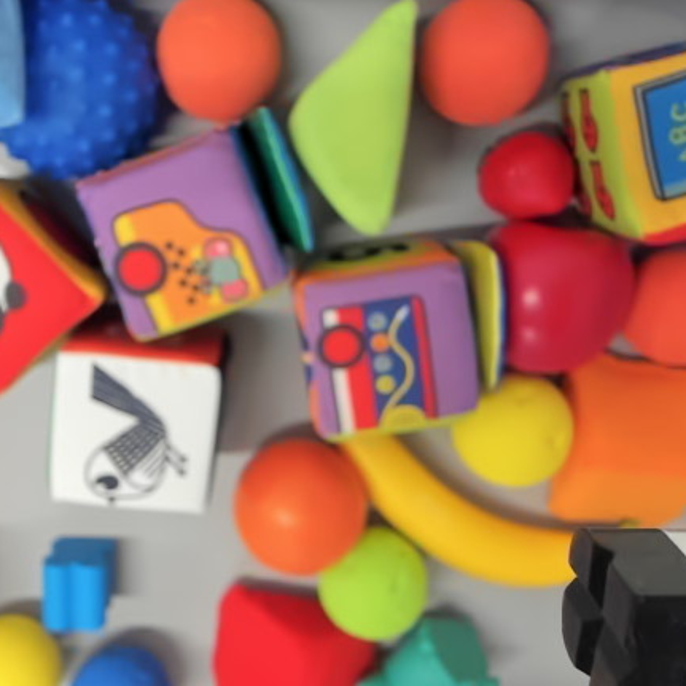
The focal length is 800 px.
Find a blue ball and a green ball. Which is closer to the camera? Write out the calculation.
Blue ball: at (93, 75), depth ≈ 35.1 cm
Green ball: at (371, 592), depth ≈ 43.5 cm
Depths: 35.1 < 43.5
Answer: blue ball
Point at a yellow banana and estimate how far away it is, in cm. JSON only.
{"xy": [492, 548], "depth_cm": 44.8}
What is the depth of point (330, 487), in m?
0.422
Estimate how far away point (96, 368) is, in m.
0.383
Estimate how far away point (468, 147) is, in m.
0.433
